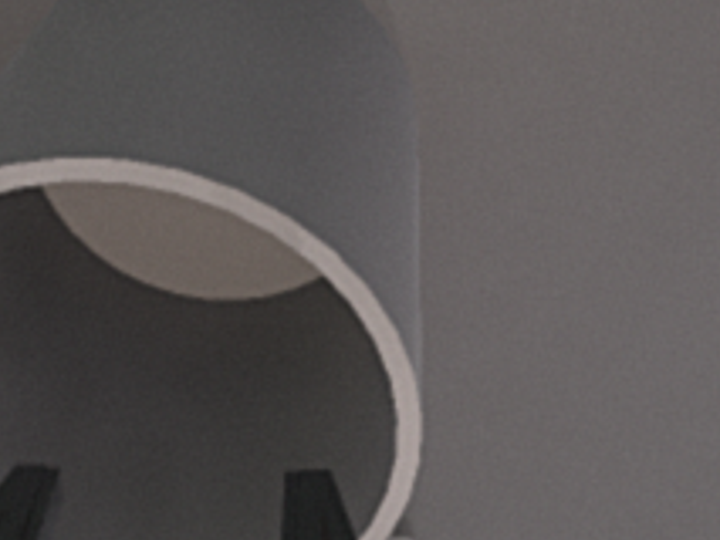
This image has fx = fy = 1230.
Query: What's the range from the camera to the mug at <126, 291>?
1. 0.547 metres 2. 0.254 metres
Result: 2. 0.254 metres
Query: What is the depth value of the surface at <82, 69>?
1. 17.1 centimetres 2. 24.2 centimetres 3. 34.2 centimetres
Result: 1. 17.1 centimetres
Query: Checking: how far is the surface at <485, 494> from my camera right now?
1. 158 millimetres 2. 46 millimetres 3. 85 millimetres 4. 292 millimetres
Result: 4. 292 millimetres
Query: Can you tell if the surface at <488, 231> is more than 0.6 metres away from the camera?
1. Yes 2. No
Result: 2. No
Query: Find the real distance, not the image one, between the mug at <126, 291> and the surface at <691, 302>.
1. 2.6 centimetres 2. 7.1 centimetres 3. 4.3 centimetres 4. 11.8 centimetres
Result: 4. 11.8 centimetres
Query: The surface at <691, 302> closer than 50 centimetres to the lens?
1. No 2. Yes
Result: 2. Yes
